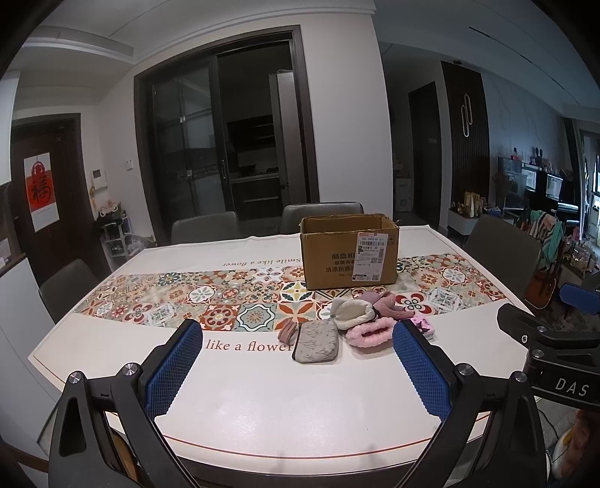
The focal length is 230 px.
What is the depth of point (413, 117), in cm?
288.0
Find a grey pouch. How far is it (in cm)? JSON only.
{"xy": [317, 339], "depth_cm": 40.1}
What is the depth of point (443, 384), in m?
0.060
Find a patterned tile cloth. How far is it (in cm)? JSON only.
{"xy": [251, 300], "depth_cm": 56.4}
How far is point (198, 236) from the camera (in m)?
1.038
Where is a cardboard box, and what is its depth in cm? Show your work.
Location: (330, 239)
Edges: (302, 253), (397, 248)
Size in the image = √((397 − 302)² + (253 − 248)²) = 95 px
True size ≈ 22.8 cm
Distance from the camera = focal length × true size ÷ size in the image = 230 × 22.8 ÷ 95 = 55.2 cm
